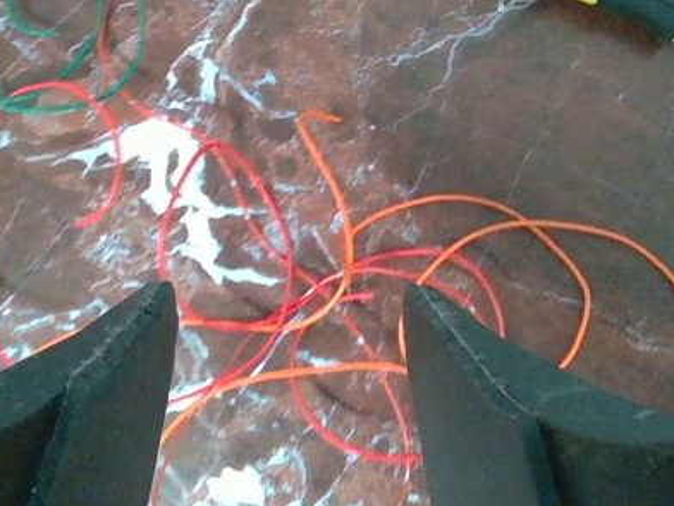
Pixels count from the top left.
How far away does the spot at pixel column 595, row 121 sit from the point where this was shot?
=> approx. 26 cm
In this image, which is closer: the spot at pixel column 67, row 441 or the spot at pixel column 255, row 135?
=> the spot at pixel column 67, row 441
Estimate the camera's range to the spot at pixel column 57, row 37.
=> approx. 26 cm
